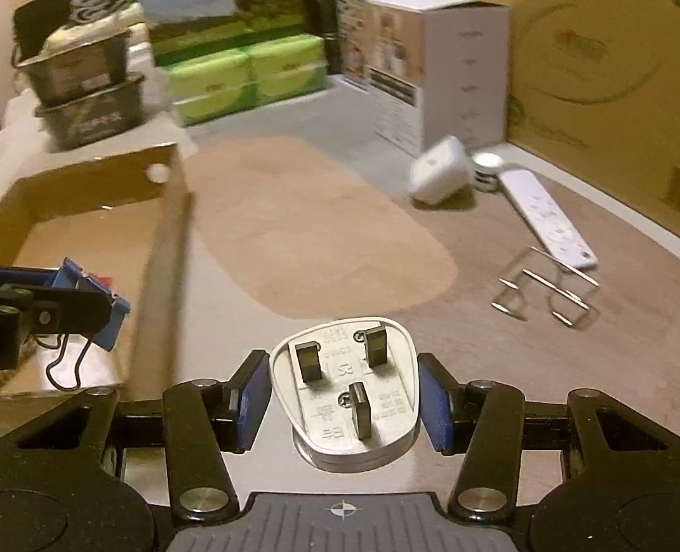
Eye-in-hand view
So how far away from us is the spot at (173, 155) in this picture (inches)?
Roughly 18.2 in.

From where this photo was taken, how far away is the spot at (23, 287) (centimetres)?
Roughly 15.7 cm.

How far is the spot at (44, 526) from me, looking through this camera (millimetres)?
Roughly 46 mm.

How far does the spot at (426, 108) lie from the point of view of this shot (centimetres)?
Roughly 50.1 cm.

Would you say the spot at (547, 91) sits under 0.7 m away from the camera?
Yep.

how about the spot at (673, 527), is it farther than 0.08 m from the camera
Nope.

